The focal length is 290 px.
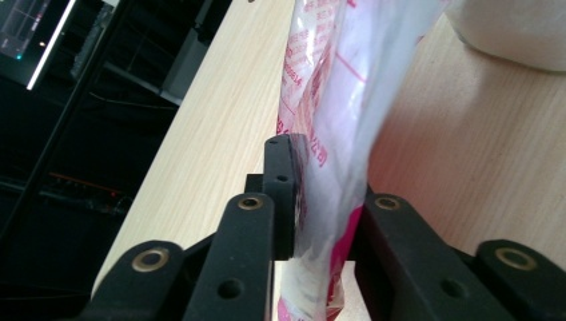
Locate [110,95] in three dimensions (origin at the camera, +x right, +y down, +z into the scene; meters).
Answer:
(-0.843, -0.317, 1.407)

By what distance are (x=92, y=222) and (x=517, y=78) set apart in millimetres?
1701

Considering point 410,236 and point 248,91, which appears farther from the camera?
point 248,91

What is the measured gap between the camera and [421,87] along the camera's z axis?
172 millimetres

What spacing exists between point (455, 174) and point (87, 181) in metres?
1.662

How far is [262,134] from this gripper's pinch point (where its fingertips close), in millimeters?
169

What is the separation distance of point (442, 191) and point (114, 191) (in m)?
1.668

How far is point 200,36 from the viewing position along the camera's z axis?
124.0 cm

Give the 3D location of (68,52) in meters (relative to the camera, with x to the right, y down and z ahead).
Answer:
(-1.024, -0.515, 1.375)

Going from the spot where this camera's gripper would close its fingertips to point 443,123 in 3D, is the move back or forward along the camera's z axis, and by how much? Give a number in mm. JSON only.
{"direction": "forward", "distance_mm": 43}

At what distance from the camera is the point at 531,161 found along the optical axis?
0.122 m

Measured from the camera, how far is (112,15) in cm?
101.0

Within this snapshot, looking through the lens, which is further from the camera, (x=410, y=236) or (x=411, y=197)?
(x=411, y=197)

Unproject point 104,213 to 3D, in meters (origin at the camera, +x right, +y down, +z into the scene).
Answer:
(-0.917, 0.271, 1.484)

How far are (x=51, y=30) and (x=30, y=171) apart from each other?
0.692 metres

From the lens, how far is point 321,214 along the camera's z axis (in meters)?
0.075

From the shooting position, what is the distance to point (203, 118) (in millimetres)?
391

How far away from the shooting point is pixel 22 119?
53.98 inches

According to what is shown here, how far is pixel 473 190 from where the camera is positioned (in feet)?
0.437

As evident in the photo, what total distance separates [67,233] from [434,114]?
5.532 feet

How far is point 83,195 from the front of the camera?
143.2 centimetres

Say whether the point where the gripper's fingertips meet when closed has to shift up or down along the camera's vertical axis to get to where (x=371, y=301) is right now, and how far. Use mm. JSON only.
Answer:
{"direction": "down", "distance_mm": 32}

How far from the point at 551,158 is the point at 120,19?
4.049 feet

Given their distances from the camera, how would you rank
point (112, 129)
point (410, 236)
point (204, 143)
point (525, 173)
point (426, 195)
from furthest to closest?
point (112, 129), point (204, 143), point (426, 195), point (525, 173), point (410, 236)

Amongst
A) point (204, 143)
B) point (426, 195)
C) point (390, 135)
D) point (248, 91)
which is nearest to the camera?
point (426, 195)

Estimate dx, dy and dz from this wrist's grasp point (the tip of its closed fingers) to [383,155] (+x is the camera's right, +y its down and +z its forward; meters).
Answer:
(0.051, -0.005, 0.062)

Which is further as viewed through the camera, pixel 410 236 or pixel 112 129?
pixel 112 129
